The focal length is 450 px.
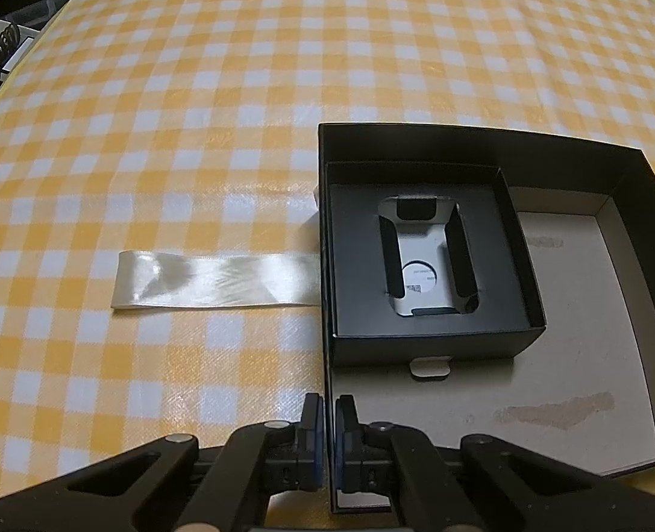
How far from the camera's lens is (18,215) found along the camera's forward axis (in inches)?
10.27

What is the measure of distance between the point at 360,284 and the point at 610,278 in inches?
6.40

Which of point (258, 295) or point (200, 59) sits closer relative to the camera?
point (258, 295)

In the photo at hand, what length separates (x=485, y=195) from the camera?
24.0 cm

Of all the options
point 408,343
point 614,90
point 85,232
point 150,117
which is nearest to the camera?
point 408,343

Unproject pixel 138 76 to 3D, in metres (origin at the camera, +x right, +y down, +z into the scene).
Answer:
(-0.153, -0.157, 0.323)

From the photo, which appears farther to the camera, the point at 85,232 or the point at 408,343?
the point at 85,232

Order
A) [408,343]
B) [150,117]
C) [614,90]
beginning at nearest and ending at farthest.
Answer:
[408,343]
[150,117]
[614,90]

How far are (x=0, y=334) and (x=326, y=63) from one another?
0.301 meters

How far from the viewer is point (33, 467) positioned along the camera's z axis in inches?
7.41

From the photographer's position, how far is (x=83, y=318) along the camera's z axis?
0.756 feet

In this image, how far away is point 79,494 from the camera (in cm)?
6.1

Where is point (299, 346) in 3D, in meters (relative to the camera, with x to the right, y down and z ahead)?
(-0.015, 0.041, 0.228)

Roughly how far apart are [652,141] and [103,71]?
1.576ft

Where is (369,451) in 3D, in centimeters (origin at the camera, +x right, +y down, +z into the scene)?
(1.0, 4.4, 10.1)

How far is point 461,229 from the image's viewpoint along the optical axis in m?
0.228

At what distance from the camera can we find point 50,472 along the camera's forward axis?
188 mm

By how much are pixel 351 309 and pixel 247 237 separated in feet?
0.282

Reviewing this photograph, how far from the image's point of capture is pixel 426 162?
233 mm

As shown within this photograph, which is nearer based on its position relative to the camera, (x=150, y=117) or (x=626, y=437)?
(x=626, y=437)

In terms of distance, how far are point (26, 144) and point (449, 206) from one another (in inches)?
12.42

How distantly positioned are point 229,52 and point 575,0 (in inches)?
15.80

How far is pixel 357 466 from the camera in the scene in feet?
0.317
